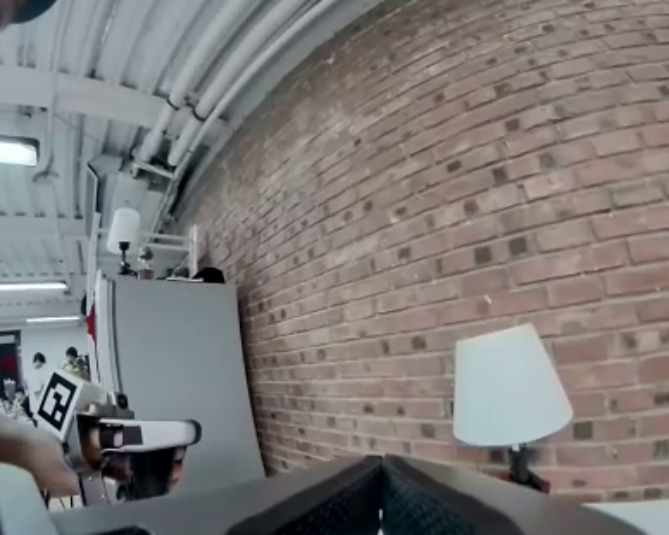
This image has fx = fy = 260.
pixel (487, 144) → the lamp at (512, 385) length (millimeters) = 551
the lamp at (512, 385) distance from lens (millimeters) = 296
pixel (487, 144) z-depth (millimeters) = 557
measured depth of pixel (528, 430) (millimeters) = 250
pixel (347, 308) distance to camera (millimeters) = 782
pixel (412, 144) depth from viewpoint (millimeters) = 701
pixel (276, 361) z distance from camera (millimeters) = 1007
